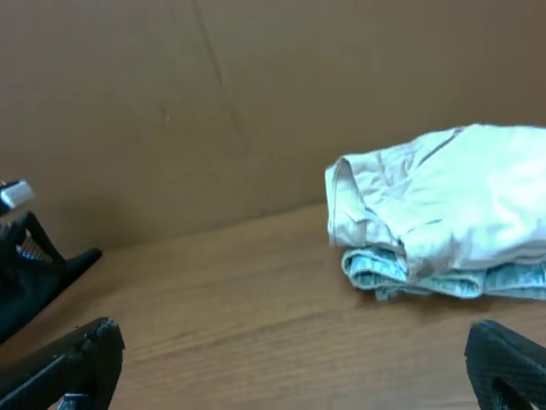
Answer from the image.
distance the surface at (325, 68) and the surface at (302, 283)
about 30.0 cm
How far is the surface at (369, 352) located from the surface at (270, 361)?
about 9.9 cm
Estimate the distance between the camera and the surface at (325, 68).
about 52.1 cm
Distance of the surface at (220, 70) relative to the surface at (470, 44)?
about 35.0 cm
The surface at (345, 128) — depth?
about 56.3 cm
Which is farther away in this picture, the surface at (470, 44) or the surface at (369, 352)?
the surface at (470, 44)
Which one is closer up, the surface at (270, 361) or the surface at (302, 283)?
the surface at (270, 361)
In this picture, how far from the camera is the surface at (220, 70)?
about 53.2 cm
